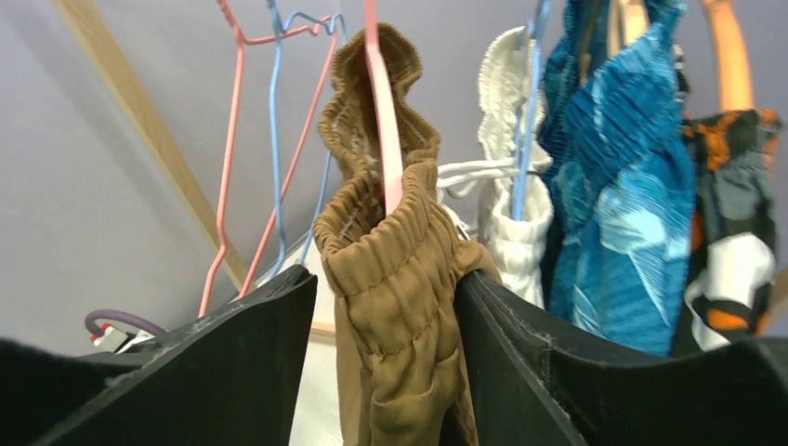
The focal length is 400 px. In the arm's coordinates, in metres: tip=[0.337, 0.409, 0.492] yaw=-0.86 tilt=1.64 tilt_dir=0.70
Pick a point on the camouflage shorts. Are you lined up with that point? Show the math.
Camouflage shorts: pixel (734, 232)
Spot straight below the gripper: (384, 270)
Gap right in the picture ≈ 0.143 m
Gap up in the picture ≈ 0.018 m
Picture right, in the arm's axes = (cos(yaw), sin(yaw)) = (cos(-0.86), sin(-0.86)) = (0.652, -0.758)
Picture up, in the arm's axes = (-sin(yaw), cos(yaw)) = (0.758, 0.652)
Move = gap right × picture right + gap up × picture up = 0.143 × (0.652, -0.758) + 0.018 × (0.758, 0.652) = (0.107, -0.097) m
Goal = tip + move = (0.337, 0.409) + (0.107, -0.097) = (0.444, 0.312) m
Distance to move = √(0.107² + (-0.097)²) = 0.144 m
Lined up (within 0.02 m)? 0.144 ≥ 0.02, so no
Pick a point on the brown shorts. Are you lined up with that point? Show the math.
Brown shorts: pixel (400, 316)
Spot straight below the gripper: (384, 270)
Gap right in the picture ≈ 0.008 m
Gap up in the picture ≈ -0.037 m
Picture right, in the arm's axes = (cos(yaw), sin(yaw)) = (cos(-0.86), sin(-0.86)) = (0.652, -0.758)
Picture up, in the arm's axes = (-sin(yaw), cos(yaw)) = (0.758, 0.652)
Move = gap right × picture right + gap up × picture up = 0.008 × (0.652, -0.758) + (-0.037) × (0.758, 0.652) = (-0.023, -0.030) m
Goal = tip + move = (0.337, 0.409) + (-0.023, -0.030) = (0.314, 0.379) m
Distance to move = √((-0.023)² + (-0.030)²) = 0.038 m
Lined up (within 0.02 m)? 0.038 ≥ 0.02, so no
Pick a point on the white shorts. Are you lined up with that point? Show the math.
White shorts: pixel (506, 223)
Spot straight below the gripper: (384, 270)
Gap right in the picture ≈ 0.063 m
Gap up in the picture ≈ 0.063 m
Picture right, in the arm's axes = (cos(yaw), sin(yaw)) = (cos(-0.86), sin(-0.86)) = (0.652, -0.758)
Picture up, in the arm's axes = (-sin(yaw), cos(yaw)) = (0.758, 0.652)
Move = gap right × picture right + gap up × picture up = 0.063 × (0.652, -0.758) + 0.063 × (0.758, 0.652) = (0.089, -0.007) m
Goal = tip + move = (0.337, 0.409) + (0.089, -0.007) = (0.426, 0.402) m
Distance to move = √(0.089² + (-0.007)²) = 0.089 m
Lined up (within 0.02 m)? 0.089 ≥ 0.02, so no
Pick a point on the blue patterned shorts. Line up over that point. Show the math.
Blue patterned shorts: pixel (613, 214)
Spot straight below the gripper: (384, 270)
Gap right in the picture ≈ 0.100 m
Gap up in the picture ≈ 0.034 m
Picture right, in the arm's axes = (cos(yaw), sin(yaw)) = (cos(-0.86), sin(-0.86)) = (0.652, -0.758)
Picture up, in the arm's axes = (-sin(yaw), cos(yaw)) = (0.758, 0.652)
Move = gap right × picture right + gap up × picture up = 0.100 × (0.652, -0.758) + 0.034 × (0.758, 0.652) = (0.091, -0.054) m
Goal = tip + move = (0.337, 0.409) + (0.091, -0.054) = (0.428, 0.355) m
Distance to move = √(0.091² + (-0.054)²) = 0.106 m
Already lined up (within 0.02 m)? 0.106 ≥ 0.02, so no
